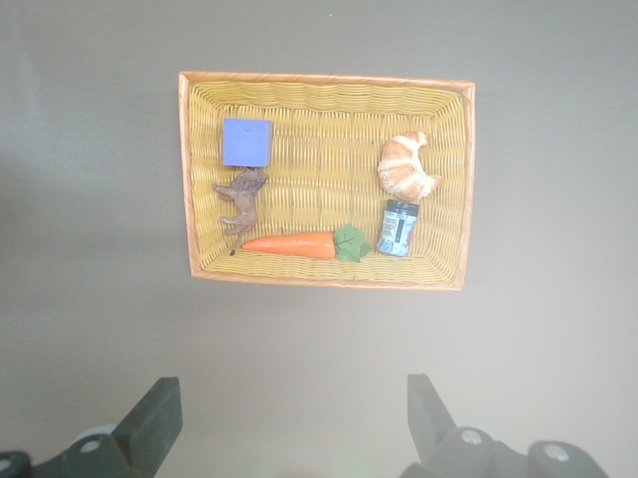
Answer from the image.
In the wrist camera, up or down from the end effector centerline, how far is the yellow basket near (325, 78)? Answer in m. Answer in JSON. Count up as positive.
{"up_m": 0.23}

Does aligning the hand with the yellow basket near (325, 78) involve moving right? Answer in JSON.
{"estimate": true}

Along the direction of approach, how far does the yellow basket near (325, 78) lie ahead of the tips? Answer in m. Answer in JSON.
{"estimate_m": 0.36}

